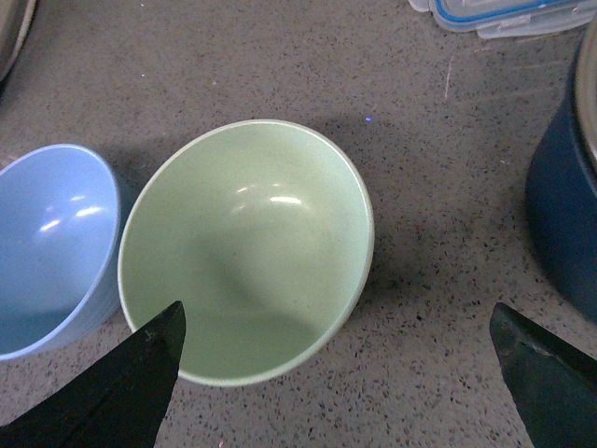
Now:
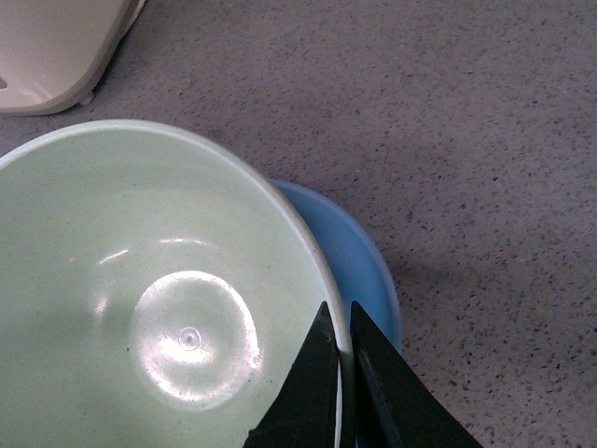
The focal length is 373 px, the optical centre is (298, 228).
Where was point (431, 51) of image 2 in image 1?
[219, 32]
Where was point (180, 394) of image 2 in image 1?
out of view
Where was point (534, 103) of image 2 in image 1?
[284, 55]
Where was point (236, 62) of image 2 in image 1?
[88, 71]
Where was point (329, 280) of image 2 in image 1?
moved
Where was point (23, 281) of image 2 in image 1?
out of view
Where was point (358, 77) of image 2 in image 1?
[168, 64]
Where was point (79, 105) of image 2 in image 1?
out of view
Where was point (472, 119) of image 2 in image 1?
[241, 76]
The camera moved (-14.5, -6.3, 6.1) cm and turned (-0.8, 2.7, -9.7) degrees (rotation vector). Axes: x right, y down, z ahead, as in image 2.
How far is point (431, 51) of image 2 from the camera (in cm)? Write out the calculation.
Match in image 1: (219, 32)
Lens distortion: small
Without the rotation = (219, 32) rotated by (0.8, -2.7, 9.7) degrees = (235, 11)
Shift in x = 235 - 431 = -196 px
Pixels from centre = 235 - 298 = -63 px
Depth = (focal length * move right - pixels from centre * move ahead) / shift = (373 * (-14.5) - (-63) * 6.1) / (-196) = (-5408.5 - (-384.3)) / (-196) = -5024.2 / (-196) = 25.6 cm
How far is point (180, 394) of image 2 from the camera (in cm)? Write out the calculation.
Match in image 1: out of view, so can't triangulate
Estimated depth ≈ 13.9 cm
